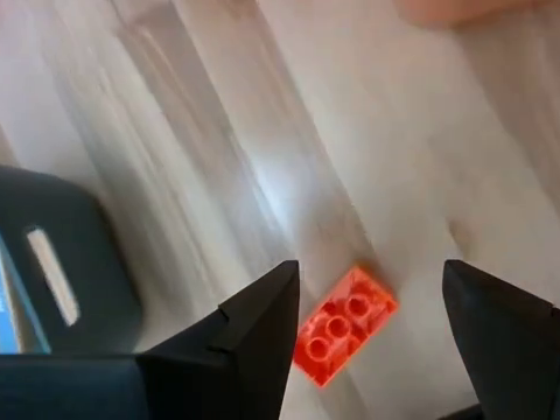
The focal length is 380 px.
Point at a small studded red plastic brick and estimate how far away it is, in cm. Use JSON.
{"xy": [342, 324], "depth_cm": 20.2}
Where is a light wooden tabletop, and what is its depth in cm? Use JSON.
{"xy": [519, 175], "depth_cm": 21.0}
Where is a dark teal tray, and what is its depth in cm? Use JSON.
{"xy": [29, 274], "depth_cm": 16.5}
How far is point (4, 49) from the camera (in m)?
0.228
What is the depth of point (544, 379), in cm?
6.3
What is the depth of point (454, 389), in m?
0.222
